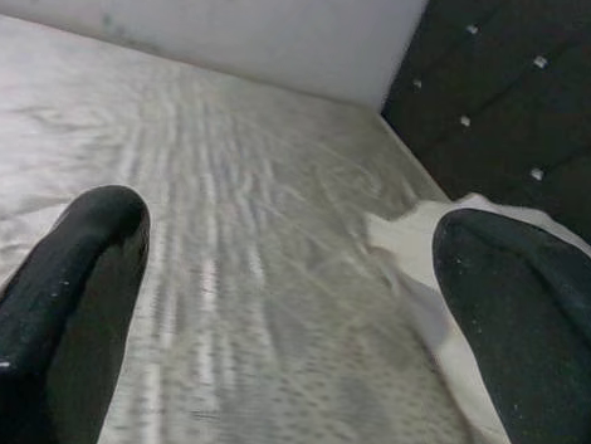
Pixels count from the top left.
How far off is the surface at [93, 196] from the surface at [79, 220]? It comes to 0.012 m.
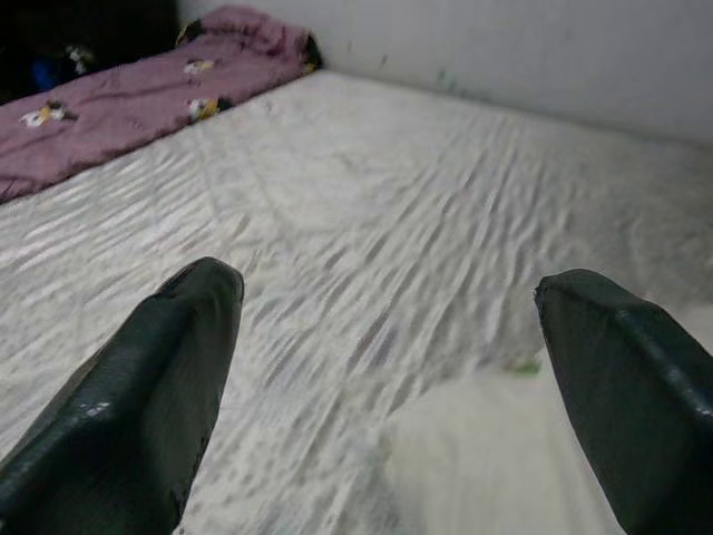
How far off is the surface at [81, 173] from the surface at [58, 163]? It comes to 0.045 m.
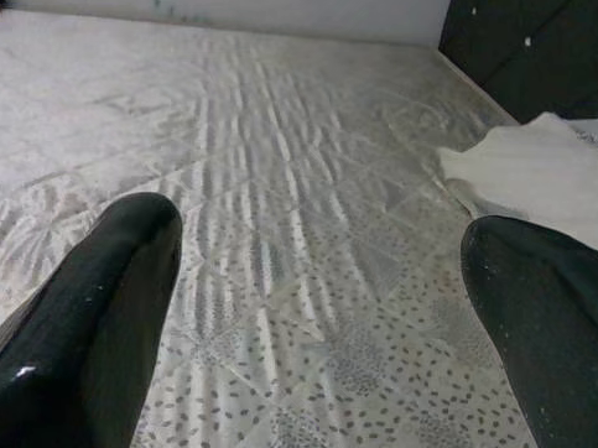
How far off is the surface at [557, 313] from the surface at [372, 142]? It comes to 0.917 m.
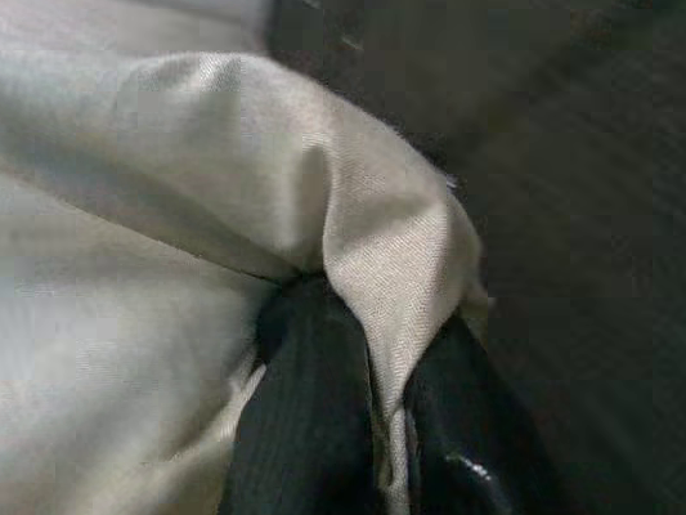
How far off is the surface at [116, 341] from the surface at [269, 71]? It comes to 0.047 m.
